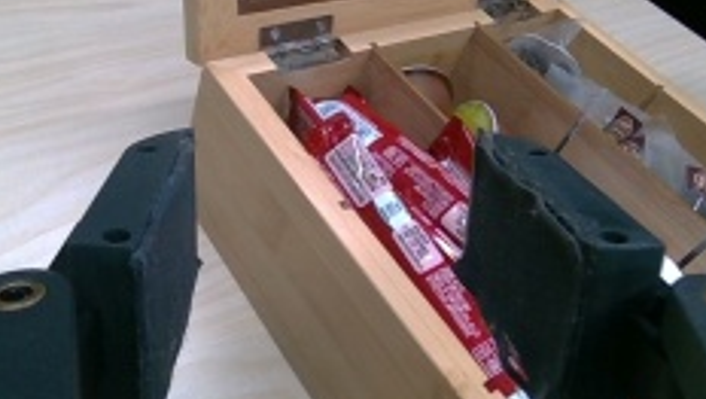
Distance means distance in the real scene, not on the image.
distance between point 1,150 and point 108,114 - 5.4 cm.
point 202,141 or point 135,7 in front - Point 202,141.
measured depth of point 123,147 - 30.2 cm.
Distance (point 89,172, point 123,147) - 2.2 cm.
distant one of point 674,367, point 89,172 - Point 89,172.
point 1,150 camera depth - 27.7 cm.
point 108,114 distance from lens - 31.2 cm.
